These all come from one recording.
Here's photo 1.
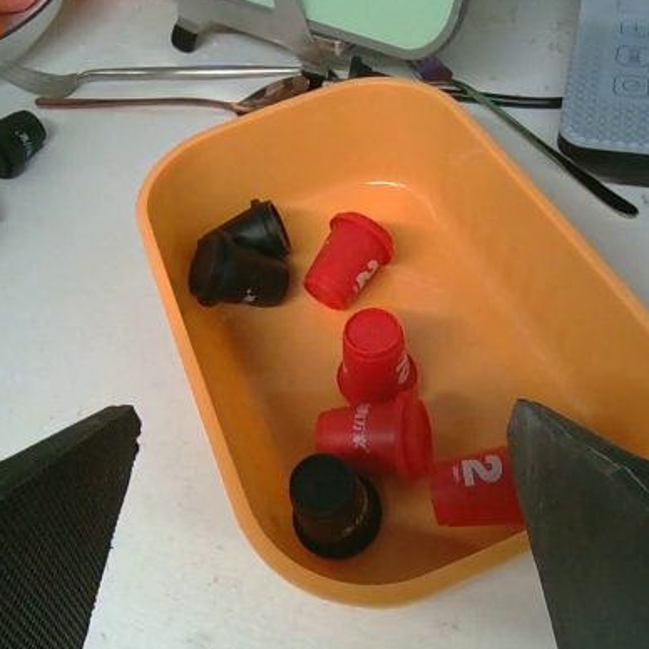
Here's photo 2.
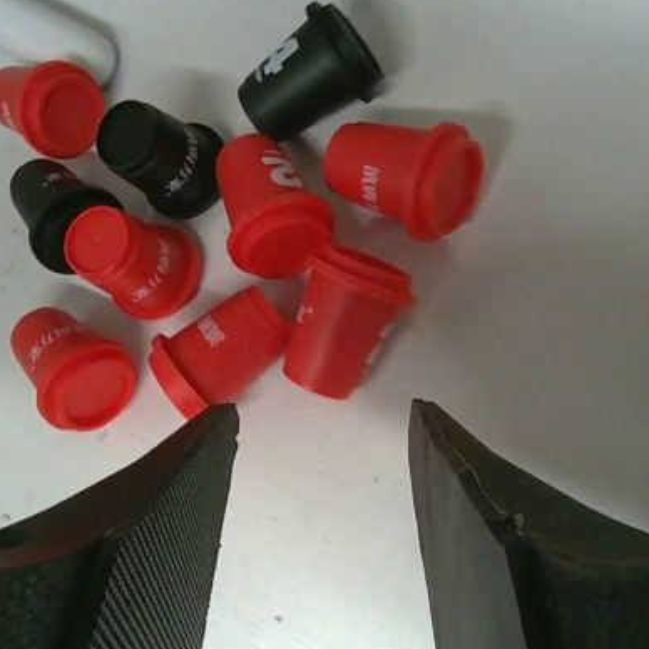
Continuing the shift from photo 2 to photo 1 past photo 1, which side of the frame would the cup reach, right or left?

right

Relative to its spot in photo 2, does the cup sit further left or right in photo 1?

right

